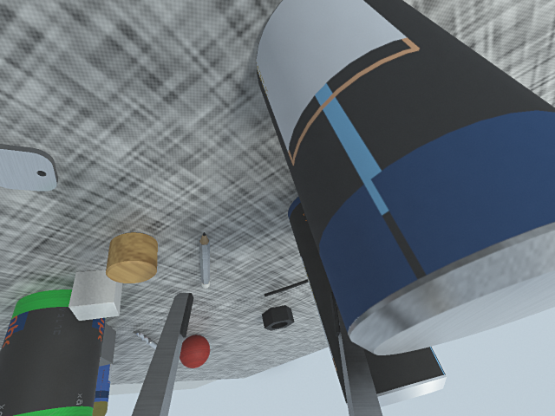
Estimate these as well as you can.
Between the nut @ (277, 317) and the block @ (94, 295), what's closest to the camera?
Of the nut @ (277, 317) and the block @ (94, 295), nearest the camera position is the block.

checking depth order, the can @ (412, 171) or the cylinder @ (132, 258) nearer the camera?
Of the can @ (412, 171) and the cylinder @ (132, 258), nearest the camera position is the can.

Is the pencil @ (205, 261) further back in the scene than the ball @ (194, 351)?
no

distance from camera to the bottle @ (49, 358) in mm?
The bottle @ (49, 358) appears at a camera distance of 210 mm.

what depth is point (116, 346) at
[mm]
The z-distance from the camera to point (116, 346) is 380 mm.

How much distance lies between the can @ (412, 171) and the pencil @ (205, 261), point to point in mm?
The distance separating the can @ (412, 171) and the pencil @ (205, 261) is roughly 216 mm.

